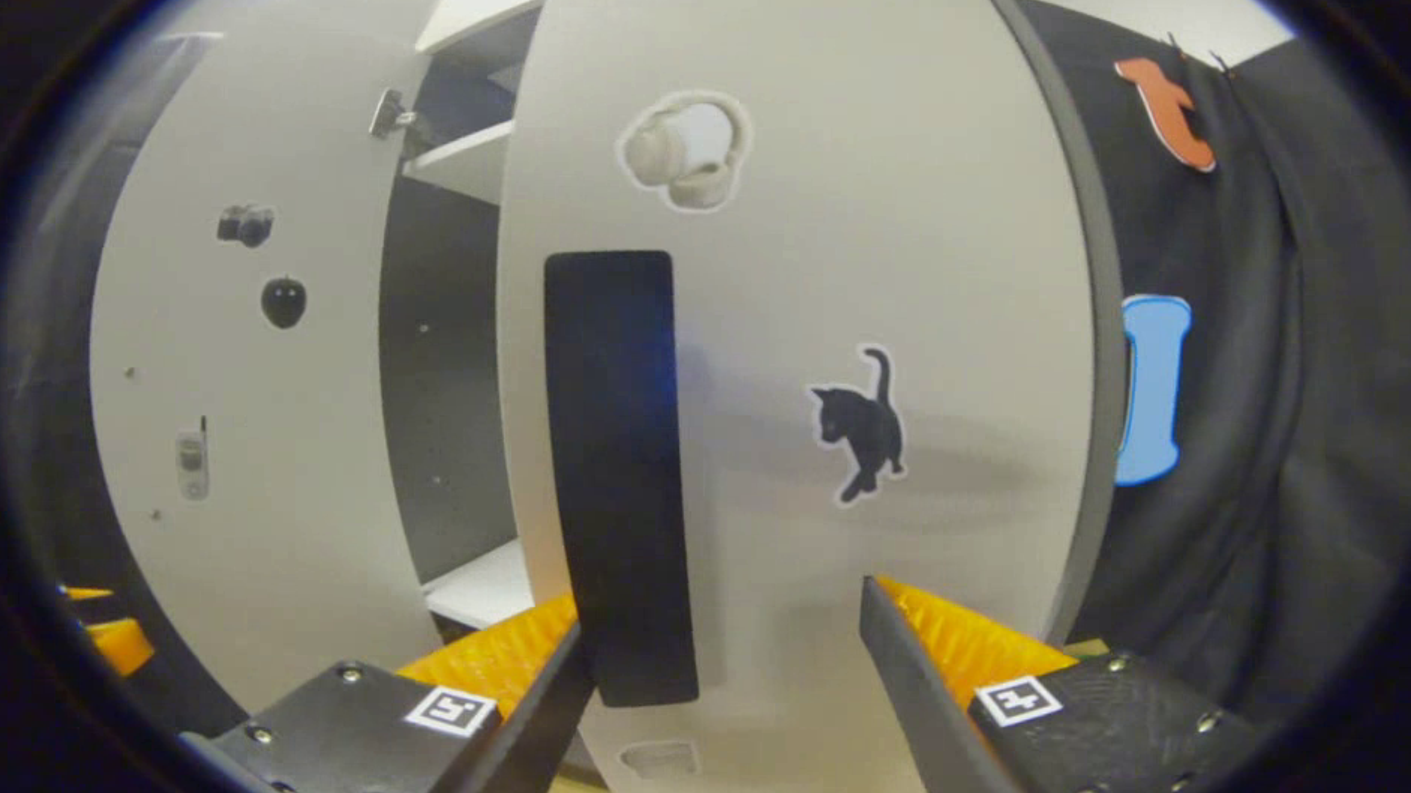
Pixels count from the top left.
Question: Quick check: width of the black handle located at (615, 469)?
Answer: 3.0 centimetres.

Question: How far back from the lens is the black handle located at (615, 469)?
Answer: 10.9 centimetres.

